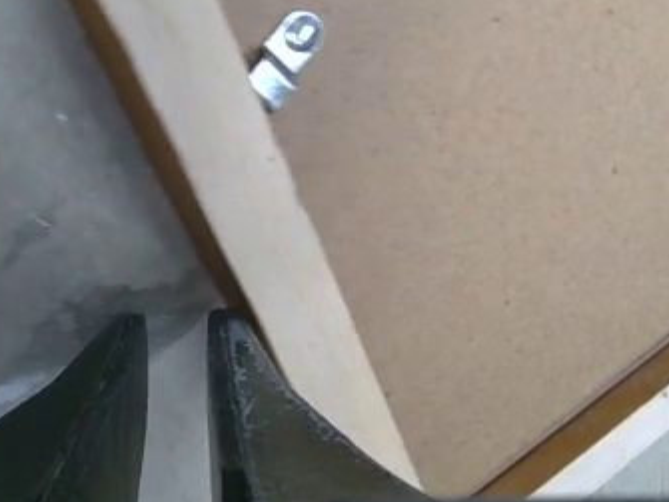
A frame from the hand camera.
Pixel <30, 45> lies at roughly 11.9 cm from the camera.
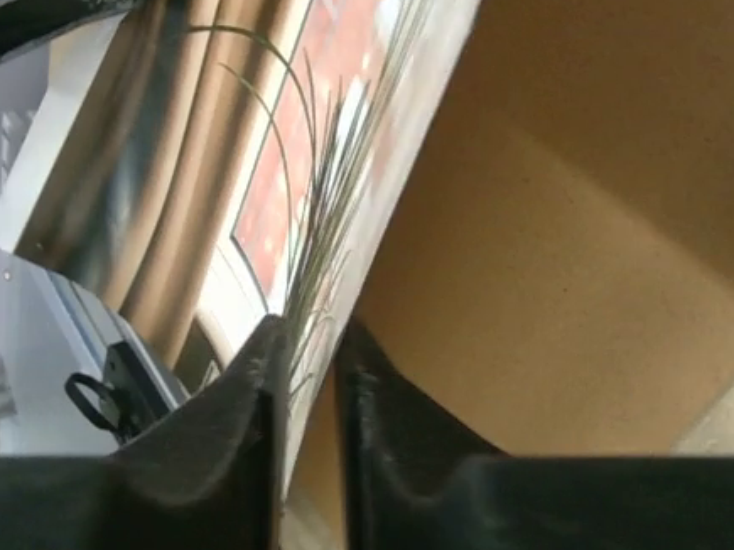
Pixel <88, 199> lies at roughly 35.2 cm from the camera.
